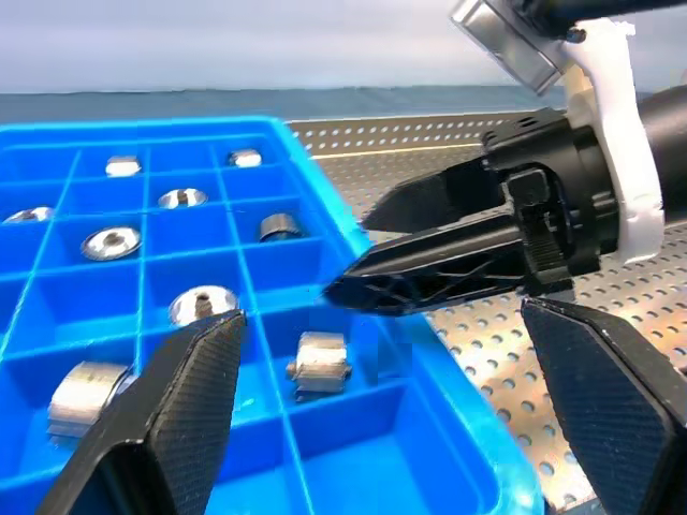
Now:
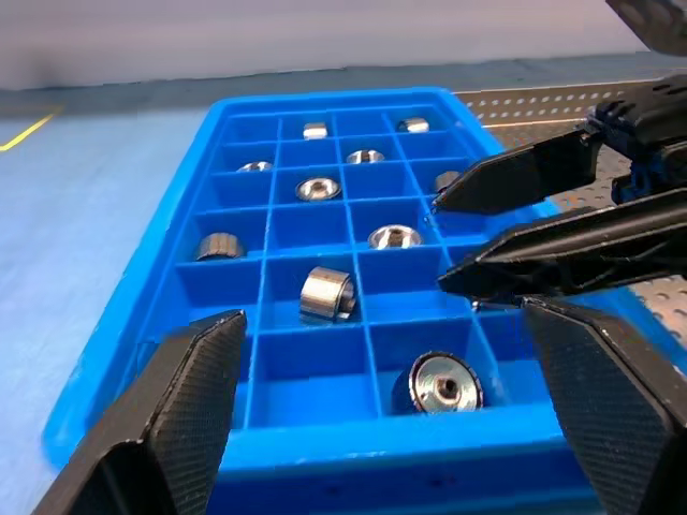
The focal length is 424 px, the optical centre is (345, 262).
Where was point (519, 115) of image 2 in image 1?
[360, 144]
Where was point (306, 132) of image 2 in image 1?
[109, 168]
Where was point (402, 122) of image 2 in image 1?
[230, 155]
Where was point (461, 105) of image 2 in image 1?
[291, 137]
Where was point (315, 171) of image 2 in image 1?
[112, 218]
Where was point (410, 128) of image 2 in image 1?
[239, 161]
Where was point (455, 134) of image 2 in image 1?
[287, 169]
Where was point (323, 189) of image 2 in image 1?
[120, 242]
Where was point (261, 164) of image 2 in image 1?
[40, 211]
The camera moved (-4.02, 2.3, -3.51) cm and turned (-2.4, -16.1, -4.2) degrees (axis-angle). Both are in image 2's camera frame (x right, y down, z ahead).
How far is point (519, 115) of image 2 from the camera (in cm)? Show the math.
In image 1: (360, 144)
Lens distortion: small
Corrected for the turn = (360, 144) rotated by (2.4, 16.1, 4.2) degrees = (495, 124)
Disparity in x = 495 - 519 = -24 px
Pixels from centre = 495 - 345 = 150 px
Depth = (focal length × move right - pixels from centre × move ahead) / disparity = (424 × (-4.02) - 150 × (-3.51)) / (-24) = (-1704.48 - (-526.5)) / (-24) = -1177.98 / (-24) = 49.1 cm
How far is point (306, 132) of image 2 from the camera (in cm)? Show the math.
In image 1: (109, 168)
Lens distortion: small
Corrected for the turn = (109, 168) rotated by (2.4, 16.1, 4.2) degrees = (253, 148)
Disparity in x = 253 - 306 = -53 px
Pixels from centre = 253 - 345 = -92 px
Depth = (focal length × move right - pixels from centre × move ahead) / disparity = (424 × (-4.02) - (-92) × (-3.51)) / (-53) = (-1704.48 - 322.92) / (-53) = -2027.4 / (-53) = 38.3 cm
